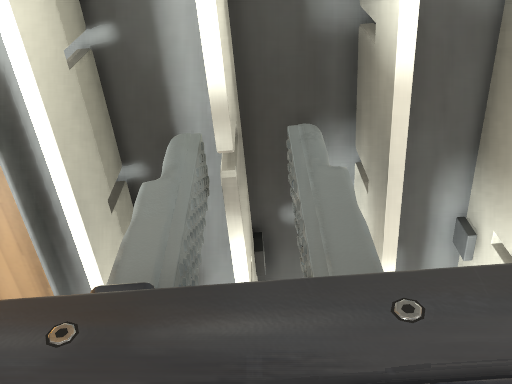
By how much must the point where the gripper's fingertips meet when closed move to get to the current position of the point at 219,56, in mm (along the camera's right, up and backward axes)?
(-6, 23, 36)

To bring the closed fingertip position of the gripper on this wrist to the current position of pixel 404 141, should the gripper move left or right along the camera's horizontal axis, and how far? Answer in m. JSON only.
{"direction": "right", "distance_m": 0.046}

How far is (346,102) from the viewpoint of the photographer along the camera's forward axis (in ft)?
0.616

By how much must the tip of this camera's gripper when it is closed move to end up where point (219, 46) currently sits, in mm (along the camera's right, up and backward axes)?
(-6, 25, 38)

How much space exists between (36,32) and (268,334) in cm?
10.8

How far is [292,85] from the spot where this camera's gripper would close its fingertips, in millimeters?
38

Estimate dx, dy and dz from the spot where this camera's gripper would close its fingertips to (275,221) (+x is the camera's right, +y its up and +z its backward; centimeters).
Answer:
(1.2, -2.5, -5.4)

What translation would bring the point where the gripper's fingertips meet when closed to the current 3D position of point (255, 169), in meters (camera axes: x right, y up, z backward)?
(0.003, -0.003, -0.039)

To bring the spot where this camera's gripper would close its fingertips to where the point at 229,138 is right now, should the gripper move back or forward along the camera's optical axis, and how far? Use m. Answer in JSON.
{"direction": "back", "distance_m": 0.024}

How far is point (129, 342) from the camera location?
70mm

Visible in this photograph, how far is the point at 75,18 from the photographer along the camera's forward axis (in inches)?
6.36

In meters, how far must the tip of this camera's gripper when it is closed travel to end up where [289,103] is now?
0.036

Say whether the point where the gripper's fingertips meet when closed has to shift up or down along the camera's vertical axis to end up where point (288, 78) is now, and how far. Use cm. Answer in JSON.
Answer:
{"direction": "up", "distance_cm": 3.0}

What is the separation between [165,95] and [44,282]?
4.69 inches

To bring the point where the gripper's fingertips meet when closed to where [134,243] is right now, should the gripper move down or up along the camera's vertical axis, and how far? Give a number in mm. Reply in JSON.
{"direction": "down", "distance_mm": 24}

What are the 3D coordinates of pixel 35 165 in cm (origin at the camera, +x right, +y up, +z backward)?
(-9.0, 1.1, -20.0)

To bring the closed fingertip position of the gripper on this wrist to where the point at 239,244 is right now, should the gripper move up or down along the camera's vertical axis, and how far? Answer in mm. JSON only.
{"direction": "down", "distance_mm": 29}

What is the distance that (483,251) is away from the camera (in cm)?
20.2

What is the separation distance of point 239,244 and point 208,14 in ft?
0.238

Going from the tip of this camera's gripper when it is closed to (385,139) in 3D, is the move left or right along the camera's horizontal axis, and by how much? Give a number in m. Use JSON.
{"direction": "right", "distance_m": 0.042}
